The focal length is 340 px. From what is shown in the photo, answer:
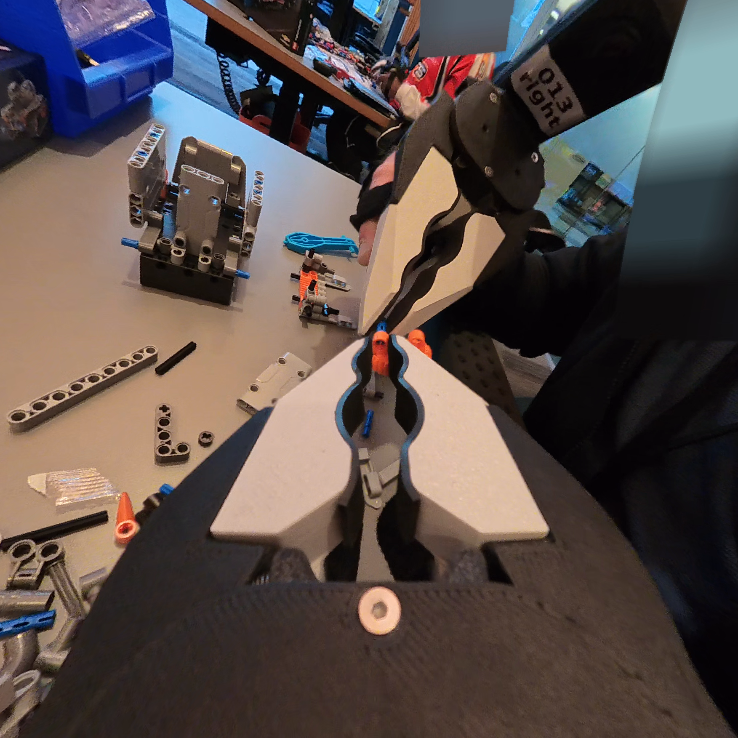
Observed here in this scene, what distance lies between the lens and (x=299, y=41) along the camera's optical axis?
125.5 cm

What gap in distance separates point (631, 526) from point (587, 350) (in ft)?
0.498

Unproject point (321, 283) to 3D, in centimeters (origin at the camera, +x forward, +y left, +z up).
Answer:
(32.8, 4.3, 8.1)

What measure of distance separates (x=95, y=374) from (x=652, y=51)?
28.8cm

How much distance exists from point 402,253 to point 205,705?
163 mm

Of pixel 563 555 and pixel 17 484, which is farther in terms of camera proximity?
pixel 17 484

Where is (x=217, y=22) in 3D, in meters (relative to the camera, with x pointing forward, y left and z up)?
(1.171, 0.493, 1.147)

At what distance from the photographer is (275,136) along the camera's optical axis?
1437mm

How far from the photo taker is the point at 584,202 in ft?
12.660

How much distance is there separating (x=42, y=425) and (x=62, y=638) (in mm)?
93

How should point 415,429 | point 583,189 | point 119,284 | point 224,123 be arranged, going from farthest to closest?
point 583,189 → point 224,123 → point 119,284 → point 415,429

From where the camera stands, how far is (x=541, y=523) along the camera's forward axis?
0.206 ft

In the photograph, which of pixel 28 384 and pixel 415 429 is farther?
pixel 28 384

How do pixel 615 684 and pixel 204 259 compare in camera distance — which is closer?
pixel 615 684

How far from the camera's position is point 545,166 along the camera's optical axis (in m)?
3.604

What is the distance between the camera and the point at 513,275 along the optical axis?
0.377 meters

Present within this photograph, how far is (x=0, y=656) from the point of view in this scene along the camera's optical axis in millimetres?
117

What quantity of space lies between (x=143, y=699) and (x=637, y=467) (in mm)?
298

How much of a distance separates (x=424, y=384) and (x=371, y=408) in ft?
0.536

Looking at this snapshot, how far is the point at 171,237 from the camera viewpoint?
253 mm

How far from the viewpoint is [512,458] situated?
0.077m

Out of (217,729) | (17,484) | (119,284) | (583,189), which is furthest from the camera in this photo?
(583,189)

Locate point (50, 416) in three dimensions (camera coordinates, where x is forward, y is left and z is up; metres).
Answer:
(0.168, 0.151, -0.023)
